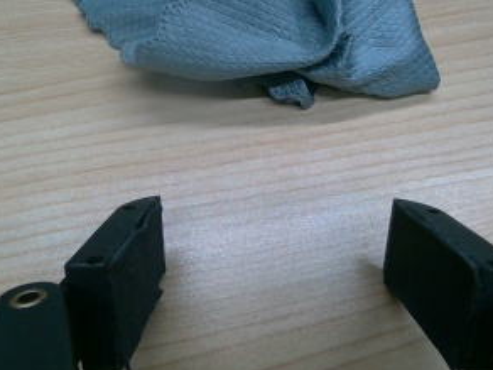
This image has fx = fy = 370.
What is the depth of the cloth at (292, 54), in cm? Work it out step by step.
Real span ≈ 11.5 cm
Edges: (120, 54), (431, 54)
Apparent span = 431 - 120 = 311 px
Distance from the camera = focal length · real span / apparent span = 370 · 11.5 / 311 = 13.7 cm
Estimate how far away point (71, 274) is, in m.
0.062
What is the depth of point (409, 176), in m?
0.123
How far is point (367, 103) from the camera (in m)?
0.140
